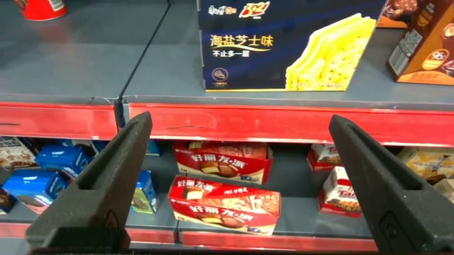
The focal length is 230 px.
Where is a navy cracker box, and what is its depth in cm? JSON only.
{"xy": [282, 45], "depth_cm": 22.6}
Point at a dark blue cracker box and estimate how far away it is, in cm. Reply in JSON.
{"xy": [35, 186], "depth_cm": 50.0}
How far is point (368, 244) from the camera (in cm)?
56.2
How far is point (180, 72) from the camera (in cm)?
29.5
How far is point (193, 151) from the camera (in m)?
0.602
